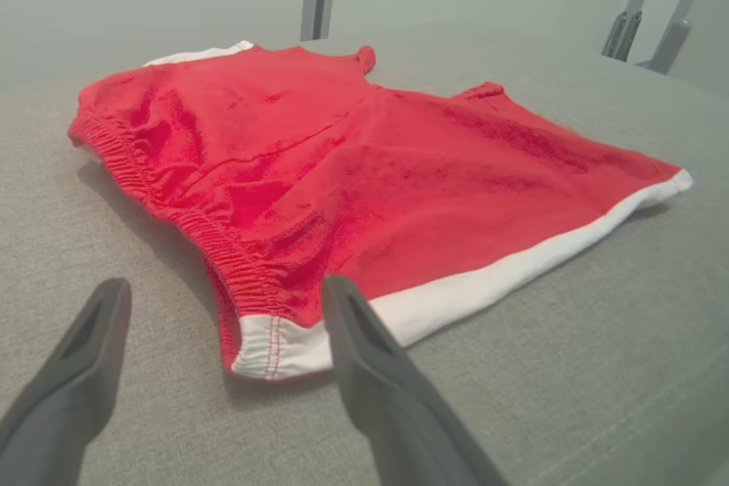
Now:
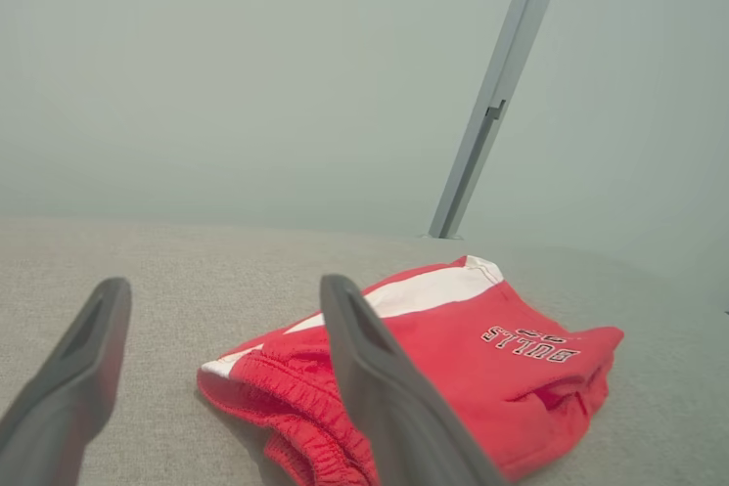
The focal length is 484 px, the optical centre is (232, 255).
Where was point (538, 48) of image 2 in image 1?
out of view
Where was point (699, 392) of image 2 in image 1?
[548, 106]
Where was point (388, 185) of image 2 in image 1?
[245, 8]
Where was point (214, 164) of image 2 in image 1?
[46, 27]
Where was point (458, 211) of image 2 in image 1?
[323, 22]
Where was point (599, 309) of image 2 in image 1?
[451, 60]
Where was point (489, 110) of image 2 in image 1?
out of view
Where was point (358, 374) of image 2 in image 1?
on the gripper
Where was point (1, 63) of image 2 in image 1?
out of view
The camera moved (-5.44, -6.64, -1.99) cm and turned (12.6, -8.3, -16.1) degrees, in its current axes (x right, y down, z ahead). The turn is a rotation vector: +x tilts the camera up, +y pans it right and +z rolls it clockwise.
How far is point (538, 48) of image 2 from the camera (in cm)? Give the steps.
Match in image 1: out of view, so can't triangulate
Depth ≈ 79.0 cm
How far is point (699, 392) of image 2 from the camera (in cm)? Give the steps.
Match in image 1: (548, 106)
Lens distortion: too large to triangulate
Depth ≈ 36.1 cm
